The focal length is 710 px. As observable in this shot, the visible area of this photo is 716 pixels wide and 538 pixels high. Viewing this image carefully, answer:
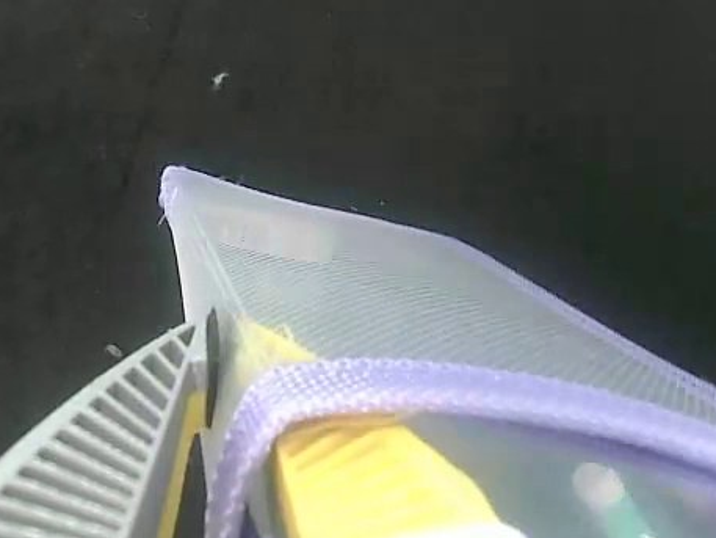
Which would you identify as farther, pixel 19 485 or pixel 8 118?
pixel 8 118

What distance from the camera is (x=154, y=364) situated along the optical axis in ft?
0.39

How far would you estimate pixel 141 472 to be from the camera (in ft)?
0.31

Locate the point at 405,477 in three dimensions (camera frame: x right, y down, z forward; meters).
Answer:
(0.006, 0.026, 0.094)

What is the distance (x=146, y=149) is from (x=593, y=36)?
0.22 metres

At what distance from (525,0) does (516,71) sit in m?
0.04

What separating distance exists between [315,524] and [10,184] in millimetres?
259

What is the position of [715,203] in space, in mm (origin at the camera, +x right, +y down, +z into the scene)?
(168, -32, 355)

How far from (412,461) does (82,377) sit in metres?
0.23

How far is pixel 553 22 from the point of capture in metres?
0.34

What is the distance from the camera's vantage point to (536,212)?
0.34 meters

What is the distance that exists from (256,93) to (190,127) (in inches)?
1.32

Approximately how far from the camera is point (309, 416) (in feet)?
0.33

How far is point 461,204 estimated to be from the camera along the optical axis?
331 mm

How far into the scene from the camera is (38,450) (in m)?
0.09

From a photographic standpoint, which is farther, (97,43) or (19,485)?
(97,43)

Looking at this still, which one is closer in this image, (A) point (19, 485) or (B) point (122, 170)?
(A) point (19, 485)

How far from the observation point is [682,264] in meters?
0.35

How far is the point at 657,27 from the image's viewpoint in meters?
0.35

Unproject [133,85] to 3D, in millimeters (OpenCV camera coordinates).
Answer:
(-99, -81, 303)

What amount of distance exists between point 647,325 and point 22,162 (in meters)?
0.29
